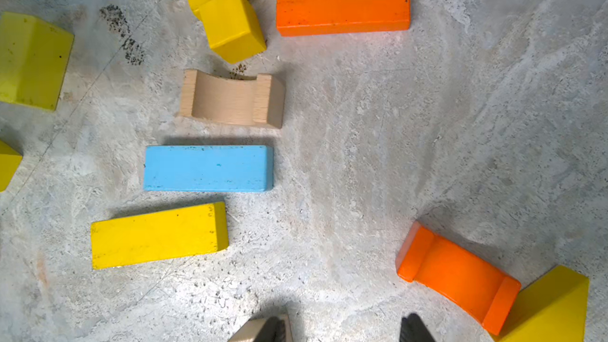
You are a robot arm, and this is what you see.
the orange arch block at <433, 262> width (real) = 2.8 cm
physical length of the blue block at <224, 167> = 8.8 cm
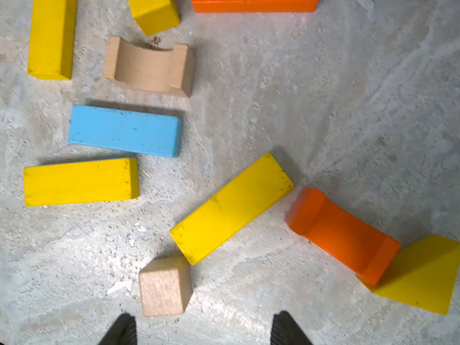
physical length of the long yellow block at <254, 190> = 9.0 cm
